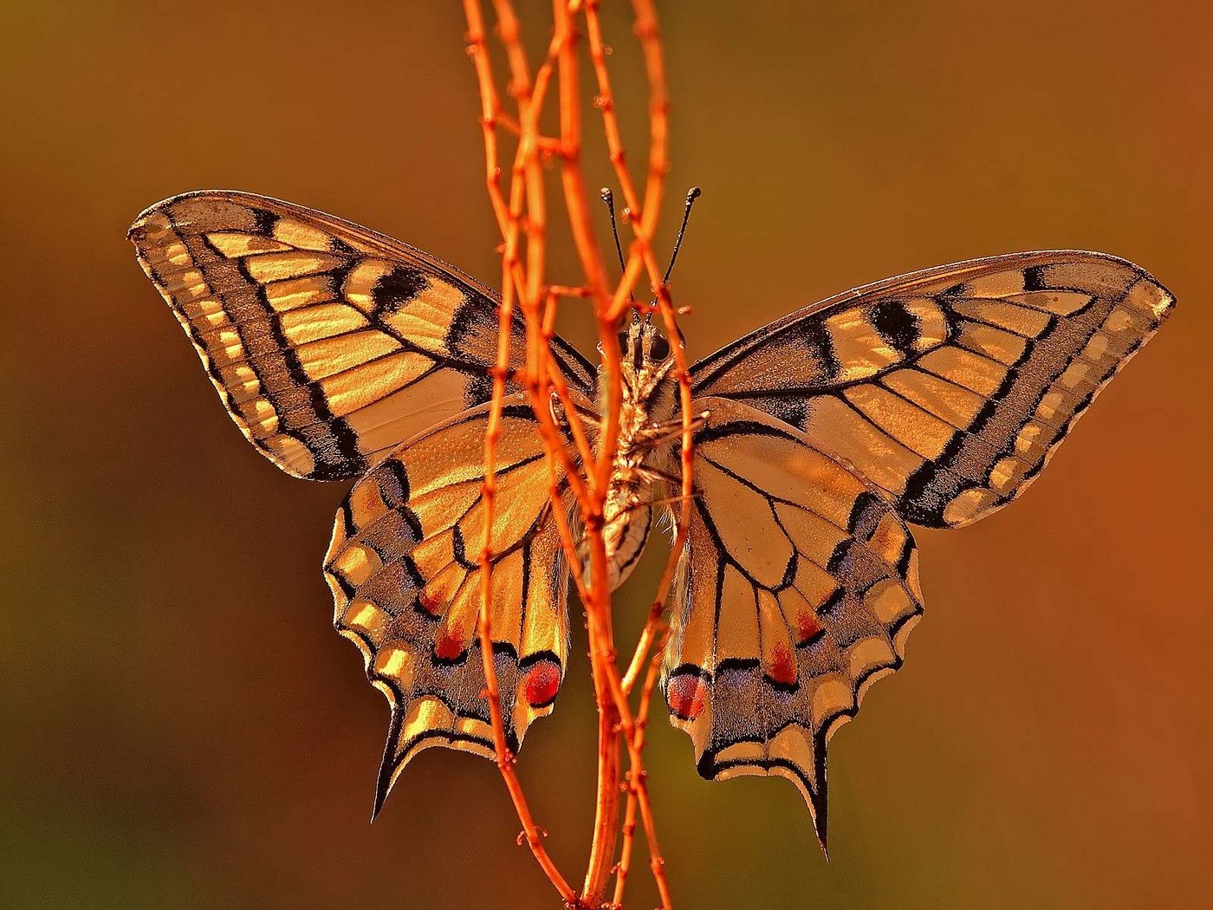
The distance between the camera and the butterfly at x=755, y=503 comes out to 129 millimetres.
